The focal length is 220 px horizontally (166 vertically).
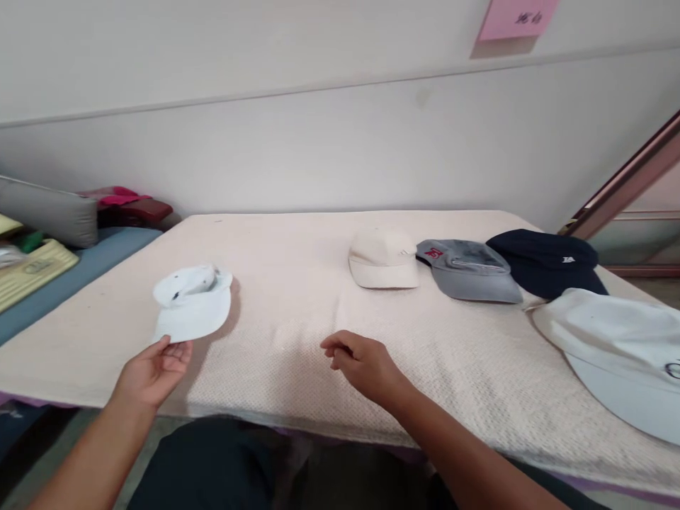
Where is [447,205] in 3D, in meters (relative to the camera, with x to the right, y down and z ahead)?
(0.390, -0.250, 0.946)

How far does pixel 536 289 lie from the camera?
0.57m

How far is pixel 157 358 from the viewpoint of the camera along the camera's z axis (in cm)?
29.6

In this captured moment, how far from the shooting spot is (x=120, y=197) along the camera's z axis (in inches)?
28.66

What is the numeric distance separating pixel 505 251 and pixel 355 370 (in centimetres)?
56.0

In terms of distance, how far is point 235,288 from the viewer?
527 mm

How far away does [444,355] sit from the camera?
0.42 metres

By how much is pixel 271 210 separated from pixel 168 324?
734 millimetres

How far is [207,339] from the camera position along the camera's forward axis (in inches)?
15.54

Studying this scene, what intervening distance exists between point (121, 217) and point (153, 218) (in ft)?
0.42

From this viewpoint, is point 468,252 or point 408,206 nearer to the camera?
point 468,252

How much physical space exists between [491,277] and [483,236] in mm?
250

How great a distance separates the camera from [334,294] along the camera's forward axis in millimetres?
522

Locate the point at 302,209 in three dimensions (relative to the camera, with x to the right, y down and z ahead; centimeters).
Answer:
(-16.4, -25.8, 92.6)

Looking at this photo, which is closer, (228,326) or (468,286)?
(228,326)

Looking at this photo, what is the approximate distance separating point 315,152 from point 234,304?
73.9cm

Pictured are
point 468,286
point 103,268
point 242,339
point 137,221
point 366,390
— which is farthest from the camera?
point 137,221

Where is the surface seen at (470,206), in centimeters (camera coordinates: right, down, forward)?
(48.2, -24.7, 97.4)

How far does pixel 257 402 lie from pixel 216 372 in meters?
0.09

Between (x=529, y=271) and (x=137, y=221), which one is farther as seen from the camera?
(x=137, y=221)

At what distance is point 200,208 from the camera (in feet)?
2.94

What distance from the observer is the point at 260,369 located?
35.9 centimetres

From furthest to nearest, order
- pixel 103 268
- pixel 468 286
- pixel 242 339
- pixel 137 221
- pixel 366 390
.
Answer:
pixel 137 221 > pixel 103 268 > pixel 468 286 > pixel 242 339 > pixel 366 390
